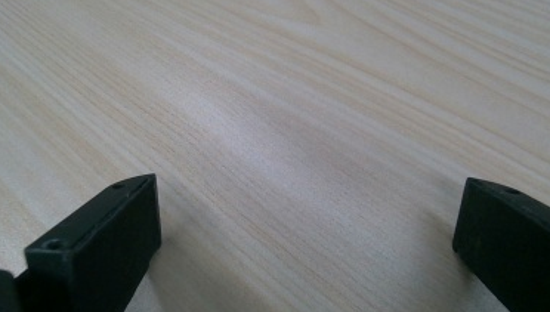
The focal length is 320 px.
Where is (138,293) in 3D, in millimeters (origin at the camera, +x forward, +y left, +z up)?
(92, 40, -40)

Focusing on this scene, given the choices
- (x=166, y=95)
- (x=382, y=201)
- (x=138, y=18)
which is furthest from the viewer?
(x=138, y=18)

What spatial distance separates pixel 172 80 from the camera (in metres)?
0.13

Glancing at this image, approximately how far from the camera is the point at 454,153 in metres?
0.11

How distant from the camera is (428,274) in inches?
3.74

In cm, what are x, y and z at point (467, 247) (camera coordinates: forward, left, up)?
(8.2, -5.0, -2.4)

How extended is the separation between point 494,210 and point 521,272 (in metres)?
0.01

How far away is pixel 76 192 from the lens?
4.19 inches

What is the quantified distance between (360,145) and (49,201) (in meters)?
0.11

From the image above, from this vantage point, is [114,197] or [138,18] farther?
[138,18]

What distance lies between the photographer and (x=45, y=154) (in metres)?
0.11

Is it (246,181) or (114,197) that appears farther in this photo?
(246,181)

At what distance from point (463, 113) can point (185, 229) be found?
4.33 inches

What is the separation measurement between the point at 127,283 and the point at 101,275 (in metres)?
0.01

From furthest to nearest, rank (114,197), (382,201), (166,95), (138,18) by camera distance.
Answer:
(138,18) > (166,95) > (382,201) > (114,197)

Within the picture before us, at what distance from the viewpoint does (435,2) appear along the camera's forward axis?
15.4cm

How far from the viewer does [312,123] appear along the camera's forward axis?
12.0cm

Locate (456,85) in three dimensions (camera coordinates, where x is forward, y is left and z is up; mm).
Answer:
(129, -73, 29)

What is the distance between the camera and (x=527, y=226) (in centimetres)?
6.6

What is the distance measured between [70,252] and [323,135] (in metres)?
0.09

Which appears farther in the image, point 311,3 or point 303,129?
point 311,3

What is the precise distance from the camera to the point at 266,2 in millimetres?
154

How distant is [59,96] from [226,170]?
0.248ft
